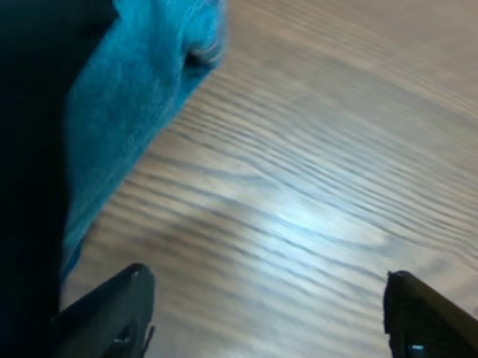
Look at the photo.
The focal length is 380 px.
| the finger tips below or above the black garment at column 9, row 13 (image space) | below |
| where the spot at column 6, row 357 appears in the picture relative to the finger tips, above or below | below |
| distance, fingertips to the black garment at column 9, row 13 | 19 centimeters |
